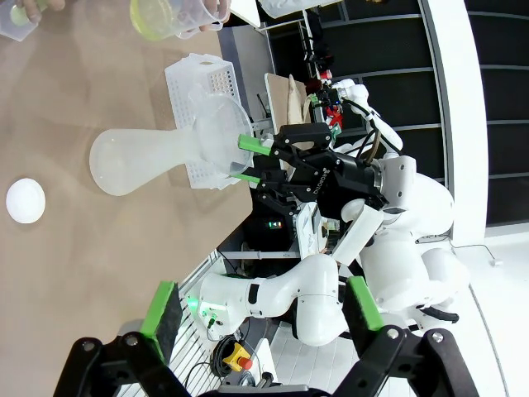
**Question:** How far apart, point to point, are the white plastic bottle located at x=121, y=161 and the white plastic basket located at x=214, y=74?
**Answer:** About 403mm apart.

